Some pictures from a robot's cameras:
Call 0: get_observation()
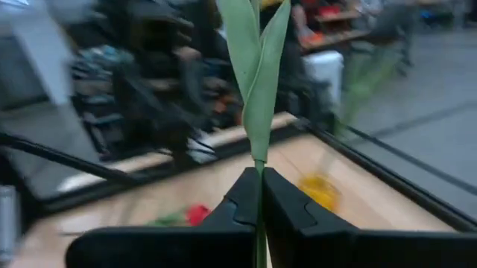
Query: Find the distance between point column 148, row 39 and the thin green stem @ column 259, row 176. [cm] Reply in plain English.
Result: Straight-line distance, point column 148, row 39 to the thin green stem @ column 259, row 176: 26.5 centimetres.
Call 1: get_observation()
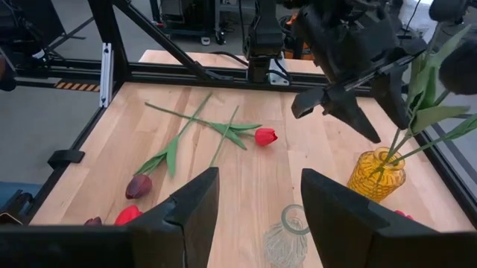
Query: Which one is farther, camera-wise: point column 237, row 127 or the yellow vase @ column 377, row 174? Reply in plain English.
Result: Comparing point column 237, row 127 with the yellow vase @ column 377, row 174, the object at greater depth is point column 237, row 127.
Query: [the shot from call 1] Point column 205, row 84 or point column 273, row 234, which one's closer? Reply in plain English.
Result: Looking at point column 273, row 234 and point column 205, row 84, the camera sits closer to point column 273, row 234.
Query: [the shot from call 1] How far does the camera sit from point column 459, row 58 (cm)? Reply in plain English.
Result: Judging by eye, point column 459, row 58 is 19.6 centimetres from the camera.
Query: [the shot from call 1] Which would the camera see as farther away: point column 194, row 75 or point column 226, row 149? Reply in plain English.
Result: From the camera's viewpoint, the farther of point column 194, row 75 and point column 226, row 149 is point column 194, row 75.
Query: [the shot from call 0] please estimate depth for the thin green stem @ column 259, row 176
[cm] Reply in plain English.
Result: The camera is separated from the thin green stem @ column 259, row 176 by 9.4 centimetres.
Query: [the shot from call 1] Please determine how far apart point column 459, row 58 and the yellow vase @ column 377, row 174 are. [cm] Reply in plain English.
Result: Between point column 459, row 58 and the yellow vase @ column 377, row 174, the distance is 22.3 centimetres.
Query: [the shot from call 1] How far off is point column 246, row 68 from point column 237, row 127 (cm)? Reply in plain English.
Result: The 3D distance between point column 237, row 127 and point column 246, row 68 comes to 23.5 centimetres.
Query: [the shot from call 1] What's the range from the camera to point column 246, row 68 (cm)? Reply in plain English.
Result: The distance from the camera to point column 246, row 68 is 68.6 centimetres.
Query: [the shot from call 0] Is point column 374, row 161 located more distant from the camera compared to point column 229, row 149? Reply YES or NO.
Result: NO.
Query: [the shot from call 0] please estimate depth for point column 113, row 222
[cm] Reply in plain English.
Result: Relative to the camera, point column 113, row 222 sits at a depth of 50.3 centimetres.
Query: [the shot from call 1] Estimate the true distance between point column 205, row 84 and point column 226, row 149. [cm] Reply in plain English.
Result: Straight-line distance, point column 205, row 84 to point column 226, row 149: 23.2 centimetres.
